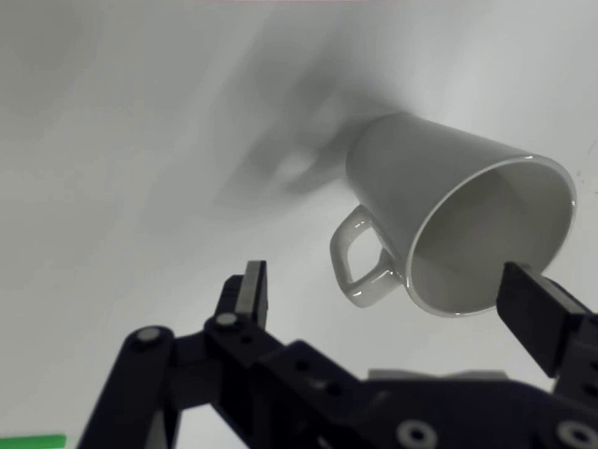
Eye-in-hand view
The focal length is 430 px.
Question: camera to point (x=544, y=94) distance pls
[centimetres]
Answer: Approx. 29 cm

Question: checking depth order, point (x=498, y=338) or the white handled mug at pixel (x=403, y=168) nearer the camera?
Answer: The white handled mug at pixel (x=403, y=168)

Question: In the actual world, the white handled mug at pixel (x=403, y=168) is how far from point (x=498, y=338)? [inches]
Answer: Approx. 12 in

